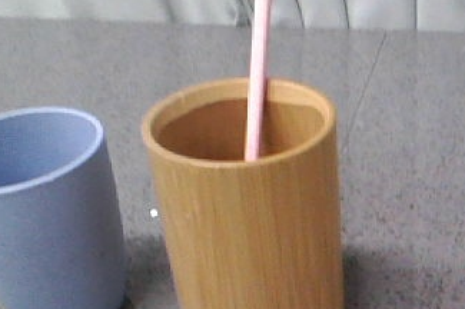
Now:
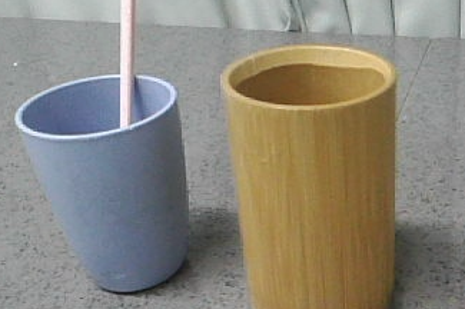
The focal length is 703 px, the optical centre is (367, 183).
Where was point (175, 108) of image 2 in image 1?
[102, 147]
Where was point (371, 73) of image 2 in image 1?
[310, 111]
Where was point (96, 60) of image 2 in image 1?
[30, 63]
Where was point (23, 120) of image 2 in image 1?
out of view
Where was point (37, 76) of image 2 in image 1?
out of view
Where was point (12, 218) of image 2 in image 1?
out of view
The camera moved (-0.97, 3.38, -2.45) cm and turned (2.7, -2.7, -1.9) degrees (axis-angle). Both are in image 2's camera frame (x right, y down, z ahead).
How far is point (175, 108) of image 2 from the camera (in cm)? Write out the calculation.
Same point in image 1: (102, 147)
Lens distortion: small
Without the rotation = (102, 147) rotated by (-2.7, 2.7, 1.9) degrees = (140, 172)
Parallax in y = 172 − 108 = 64 px
Pixels from centre = 172 − 183 = -11 px
Depth = (focal length × move down − pixels from centre × move ahead) ÷ parallax = (703 × 3.38 − (-11) × (-2.45)) ÷ 64 = (2376.14 − 26.95) ÷ 64 = 2349.19 ÷ 64 = 36.7 cm
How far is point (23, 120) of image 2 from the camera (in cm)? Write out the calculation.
Same point in image 1: out of view, so can't triangulate
Depth by eye ≈ 35.5 cm
